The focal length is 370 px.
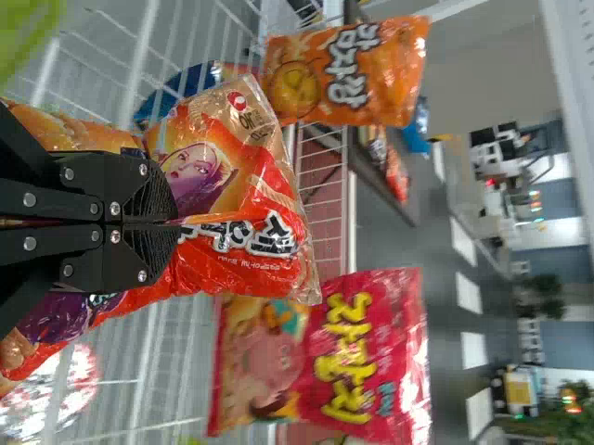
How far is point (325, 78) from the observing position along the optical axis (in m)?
0.460

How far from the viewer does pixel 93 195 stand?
0.123m

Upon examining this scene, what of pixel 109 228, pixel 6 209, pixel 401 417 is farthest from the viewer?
pixel 401 417

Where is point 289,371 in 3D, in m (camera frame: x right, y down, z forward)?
(-0.011, 0.143, 0.345)

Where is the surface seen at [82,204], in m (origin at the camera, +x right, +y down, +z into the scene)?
(-0.070, -0.005, 0.116)

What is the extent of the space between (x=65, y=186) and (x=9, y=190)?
0.064ft

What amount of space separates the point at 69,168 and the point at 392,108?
1.268 ft

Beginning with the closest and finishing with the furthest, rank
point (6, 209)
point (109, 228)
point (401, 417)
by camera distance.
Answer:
point (6, 209) < point (109, 228) < point (401, 417)

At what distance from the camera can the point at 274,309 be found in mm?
367

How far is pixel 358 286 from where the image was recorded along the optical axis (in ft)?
1.243

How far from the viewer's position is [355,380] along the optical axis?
0.336m

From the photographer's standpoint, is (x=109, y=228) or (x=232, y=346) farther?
(x=232, y=346)

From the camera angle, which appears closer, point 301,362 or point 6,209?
point 6,209

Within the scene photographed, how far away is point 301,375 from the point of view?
342 mm

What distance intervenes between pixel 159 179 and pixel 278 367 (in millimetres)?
249

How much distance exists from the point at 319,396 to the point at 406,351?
9.2 cm

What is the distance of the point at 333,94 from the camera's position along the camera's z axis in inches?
17.86

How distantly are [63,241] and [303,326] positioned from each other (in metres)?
0.275

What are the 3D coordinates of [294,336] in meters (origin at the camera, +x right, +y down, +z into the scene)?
(-0.006, 0.112, 0.353)

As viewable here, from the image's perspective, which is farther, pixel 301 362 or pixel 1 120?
pixel 301 362

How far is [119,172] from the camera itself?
134 mm

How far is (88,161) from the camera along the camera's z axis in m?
0.121

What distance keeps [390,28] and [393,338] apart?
0.381 m
